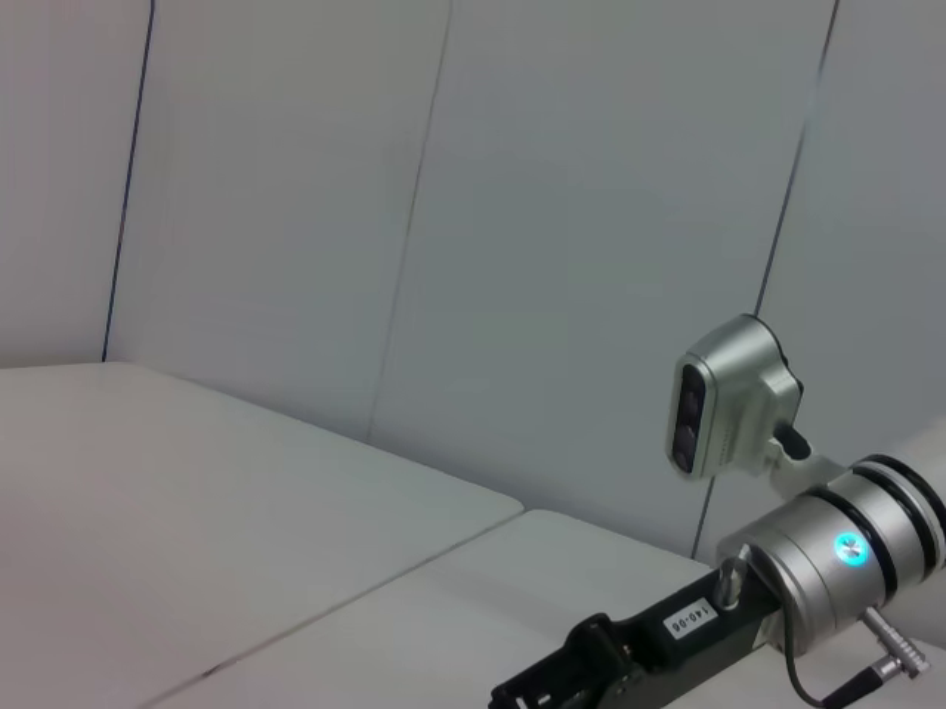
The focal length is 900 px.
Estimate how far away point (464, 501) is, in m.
0.882
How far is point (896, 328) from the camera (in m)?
0.793
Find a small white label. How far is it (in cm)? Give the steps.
Pixel: (698, 613)
Opposite edges: (669, 630), (710, 606)
Span in the image = sqrt((710 - 669)^2 + (630 - 606)^2) = 48 px
Actual span ≈ 2.3 cm
Distance = focal length * actual span / span in the image = 900 * 2.3 / 48 = 43.1 cm
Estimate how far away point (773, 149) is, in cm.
82.0
